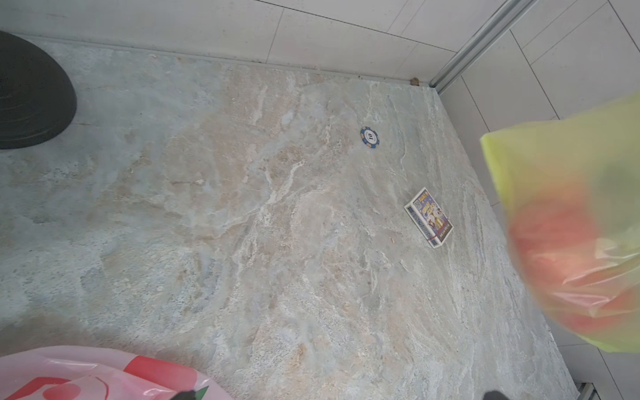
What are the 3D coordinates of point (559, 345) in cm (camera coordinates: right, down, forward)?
(53.1, 30.0, 58.7)

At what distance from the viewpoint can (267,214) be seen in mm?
370

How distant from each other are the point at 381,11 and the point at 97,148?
44.4 cm

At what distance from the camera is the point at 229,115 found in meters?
0.406

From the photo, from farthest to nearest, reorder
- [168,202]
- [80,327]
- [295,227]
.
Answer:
1. [295,227]
2. [168,202]
3. [80,327]

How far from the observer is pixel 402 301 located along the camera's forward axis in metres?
0.410

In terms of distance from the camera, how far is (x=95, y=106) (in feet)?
1.096

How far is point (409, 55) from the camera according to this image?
62.7 cm

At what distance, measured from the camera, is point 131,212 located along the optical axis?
1.000 feet

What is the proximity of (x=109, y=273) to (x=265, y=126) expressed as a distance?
0.244 metres

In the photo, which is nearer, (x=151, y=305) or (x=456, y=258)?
(x=151, y=305)

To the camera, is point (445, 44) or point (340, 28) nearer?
point (340, 28)

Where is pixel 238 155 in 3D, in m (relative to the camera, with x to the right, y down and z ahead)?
(-0.101, -0.049, 0.386)

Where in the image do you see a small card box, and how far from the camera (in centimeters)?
(428, 216), 49.0 centimeters

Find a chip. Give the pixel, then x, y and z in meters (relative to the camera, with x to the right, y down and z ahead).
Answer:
(369, 138), at (0.086, -0.097, 0.516)

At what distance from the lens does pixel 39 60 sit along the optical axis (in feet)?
1.036

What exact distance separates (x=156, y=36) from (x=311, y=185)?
0.258 meters

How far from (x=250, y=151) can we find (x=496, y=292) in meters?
0.492

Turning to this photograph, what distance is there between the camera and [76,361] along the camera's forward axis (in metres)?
0.214
